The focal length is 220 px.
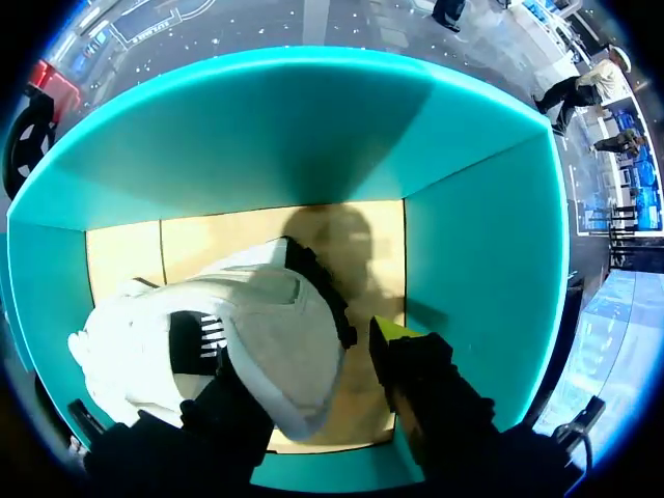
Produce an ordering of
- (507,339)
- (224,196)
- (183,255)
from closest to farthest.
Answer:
(507,339), (224,196), (183,255)

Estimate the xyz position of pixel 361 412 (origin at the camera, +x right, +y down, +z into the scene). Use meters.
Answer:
(0.025, 0.179, 0.174)

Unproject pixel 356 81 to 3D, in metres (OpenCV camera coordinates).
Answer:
(0.004, -0.033, 0.038)

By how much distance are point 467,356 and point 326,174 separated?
0.122m

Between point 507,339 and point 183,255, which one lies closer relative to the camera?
point 507,339

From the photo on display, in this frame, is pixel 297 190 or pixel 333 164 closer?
pixel 333 164

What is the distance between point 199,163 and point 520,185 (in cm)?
12.0

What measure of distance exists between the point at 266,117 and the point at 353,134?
0.088 feet

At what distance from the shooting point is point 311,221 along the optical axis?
16.3 centimetres

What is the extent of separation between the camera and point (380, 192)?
0.140m

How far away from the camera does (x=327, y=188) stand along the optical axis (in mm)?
121

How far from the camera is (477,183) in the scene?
8.6 cm

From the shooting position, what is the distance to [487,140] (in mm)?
61

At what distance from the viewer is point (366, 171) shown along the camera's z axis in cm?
9.8

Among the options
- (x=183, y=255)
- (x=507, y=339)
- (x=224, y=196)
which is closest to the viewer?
(x=507, y=339)

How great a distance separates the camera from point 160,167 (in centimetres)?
6.1

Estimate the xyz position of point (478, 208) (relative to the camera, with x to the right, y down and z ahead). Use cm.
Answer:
(6.6, -1.4, 8.7)

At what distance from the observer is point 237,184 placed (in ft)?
0.315

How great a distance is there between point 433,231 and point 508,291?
6.9 centimetres

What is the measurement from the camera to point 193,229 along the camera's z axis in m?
0.151

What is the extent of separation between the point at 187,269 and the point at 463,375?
21.1 centimetres

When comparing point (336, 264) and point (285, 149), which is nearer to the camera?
point (285, 149)

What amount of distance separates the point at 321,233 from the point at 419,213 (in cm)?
7.4
